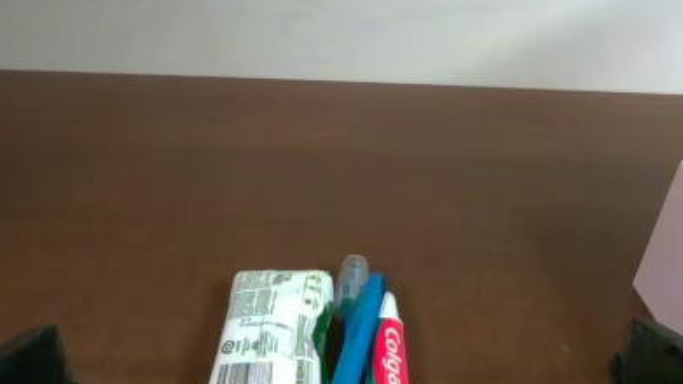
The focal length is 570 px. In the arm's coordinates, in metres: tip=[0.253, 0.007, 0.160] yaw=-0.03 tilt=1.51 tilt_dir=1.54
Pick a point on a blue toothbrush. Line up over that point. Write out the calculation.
Blue toothbrush: at (351, 358)
Going straight down, the gripper lands: below the picture
Error right in the picture ≈ 0.006 m
Error up in the picture ≈ 0.120 m
Picture right, in the arm's axes = (cos(yaw), sin(yaw)) = (cos(-0.03), sin(-0.03)) = (1.000, -0.030)
Picture up, in the arm's axes = (-sin(yaw), cos(yaw)) = (0.030, 1.000)
Move = error right * picture right + error up * picture up = 0.006 * (1.000, -0.030) + 0.120 * (0.030, 1.000) = (0.010, 0.120) m
Goal = tip + move = (0.253, 0.007) + (0.010, 0.120) = (0.263, 0.127) m
Distance to move = sqrt(0.010^2 + 0.120^2) = 0.120 m
Lined up already (within 0.02 m)? 0.120 >= 0.02, so no
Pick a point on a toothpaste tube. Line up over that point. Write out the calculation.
Toothpaste tube: at (390, 377)
Going straight down, the gripper lands: below the picture
Error right in the picture ≈ 0.025 m
Error up in the picture ≈ 0.115 m
Picture right, in the arm's axes = (cos(yaw), sin(yaw)) = (cos(-0.03), sin(-0.03)) = (1.000, -0.030)
Picture up, in the arm's axes = (-sin(yaw), cos(yaw)) = (0.030, 1.000)
Move = error right * picture right + error up * picture up = 0.025 * (1.000, -0.030) + 0.115 * (0.030, 1.000) = (0.028, 0.114) m
Goal = tip + move = (0.253, 0.007) + (0.028, 0.114) = (0.281, 0.121) m
Distance to move = sqrt(0.028^2 + 0.114^2) = 0.117 m
Lined up already (within 0.02 m)? 0.117 >= 0.02, so no
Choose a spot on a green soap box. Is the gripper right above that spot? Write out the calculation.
Green soap box: at (264, 349)
Going straight down, the gripper lands: below the picture
Error right in the picture ≈ -0.036 m
Error up in the picture ≈ 0.119 m
Picture right, in the arm's axes = (cos(yaw), sin(yaw)) = (cos(-0.03), sin(-0.03)) = (1.000, -0.030)
Picture up, in the arm's axes = (-sin(yaw), cos(yaw)) = (0.030, 1.000)
Move = error right * picture right + error up * picture up = -0.036 * (1.000, -0.030) + 0.119 * (0.030, 1.000) = (-0.032, 0.120) m
Goal = tip + move = (0.253, 0.007) + (-0.032, 0.120) = (0.221, 0.127) m
Distance to move = sqrt((-0.032)^2 + 0.120^2) = 0.124 m
Lined up (within 0.02 m)? 0.124 >= 0.02, so no
